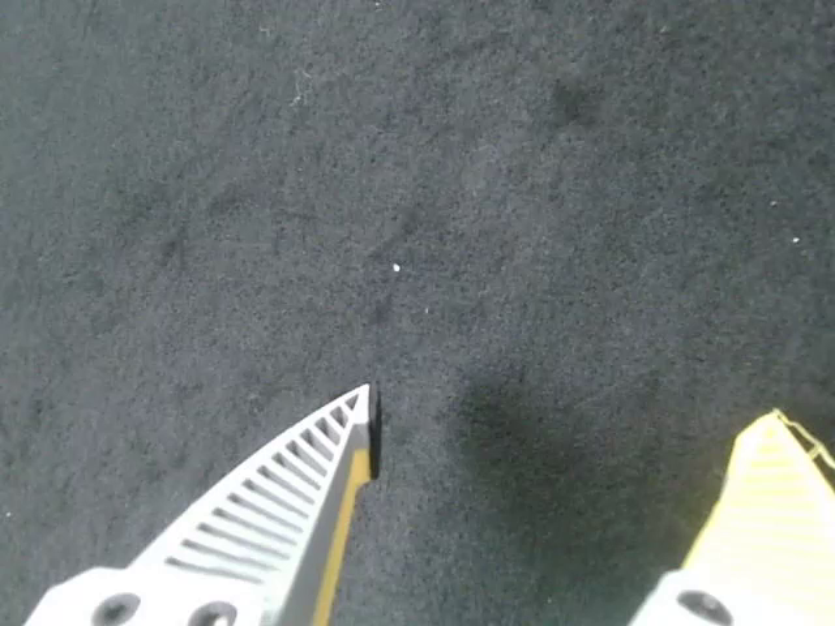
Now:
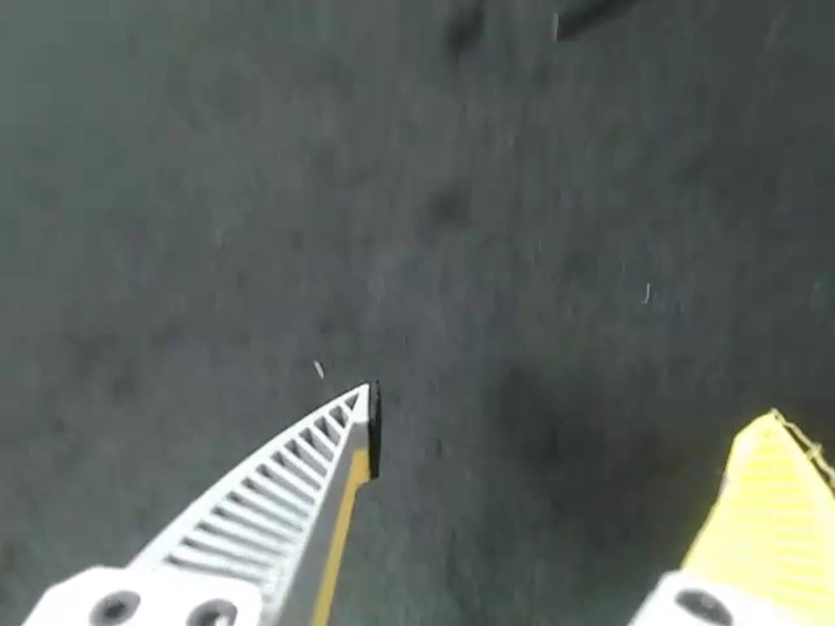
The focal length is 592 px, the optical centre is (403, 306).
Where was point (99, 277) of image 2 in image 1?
[155, 128]
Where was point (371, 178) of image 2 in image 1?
[485, 61]
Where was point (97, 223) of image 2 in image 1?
[158, 67]
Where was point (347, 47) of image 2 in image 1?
out of view
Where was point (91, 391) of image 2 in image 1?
[136, 252]
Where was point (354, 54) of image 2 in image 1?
out of view
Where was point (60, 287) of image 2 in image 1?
[110, 133]
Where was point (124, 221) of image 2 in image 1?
[190, 69]
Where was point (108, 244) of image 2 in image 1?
[169, 93]
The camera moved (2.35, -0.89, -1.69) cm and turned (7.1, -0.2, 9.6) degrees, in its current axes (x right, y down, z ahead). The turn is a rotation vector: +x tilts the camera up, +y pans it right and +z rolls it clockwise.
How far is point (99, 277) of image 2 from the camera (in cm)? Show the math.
In image 1: (155, 128)
Lens distortion: small
Without the rotation = (155, 128) rotated by (-7.1, 0.2, -9.6) degrees = (144, 247)
Shift in x = 144 − 99 = 45 px
Pixels from centre = 144 − 403 = -259 px
Depth = (focal length × move right − pixels from centre × move ahead) ÷ shift = (592 × 2.35 − (-259) × (-1.69)) ÷ 45 = (1391.2 − 437.71) ÷ 45 = 953.49 ÷ 45 = 21.2 cm
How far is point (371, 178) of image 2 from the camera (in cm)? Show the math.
In image 1: (485, 61)
Lens distortion: small
Without the rotation = (485, 61) rotated by (-7.1, 0.2, -9.6) degrees = (449, 133)
Shift in x = 449 − 371 = 78 px
Pixels from centre = 449 − 403 = 46 px
Depth = (focal length × move right − pixels from centre × move ahead) ÷ shift = (592 × 2.35 − 46 × (-1.69)) ÷ 78 = (1391.2 − (-77.74)) ÷ 78 = 1468.94 ÷ 78 = 18.8 cm
